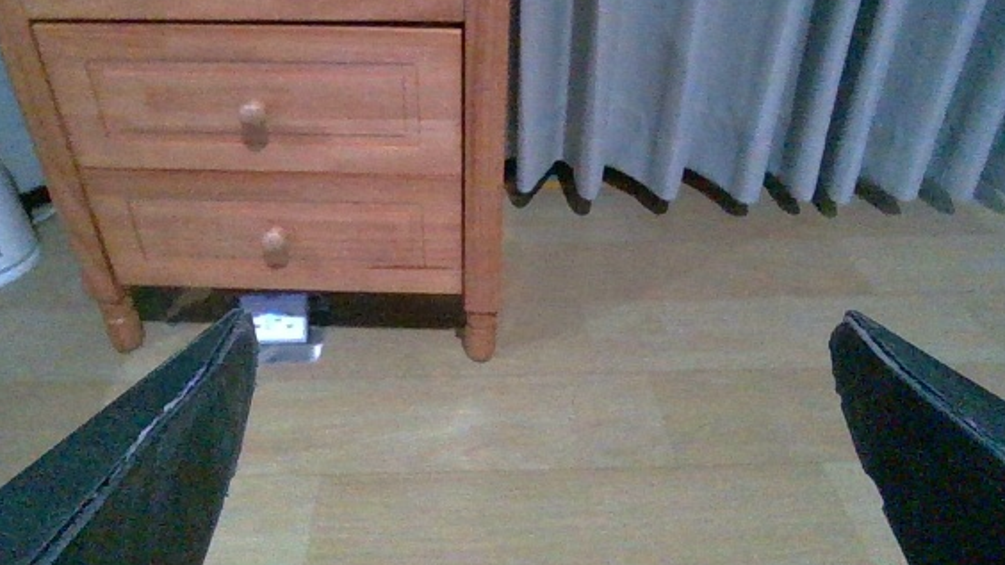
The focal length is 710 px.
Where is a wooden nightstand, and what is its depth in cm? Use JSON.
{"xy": [261, 73], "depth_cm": 65.0}
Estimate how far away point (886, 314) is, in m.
0.948
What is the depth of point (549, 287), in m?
0.994
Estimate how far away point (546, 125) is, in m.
1.001
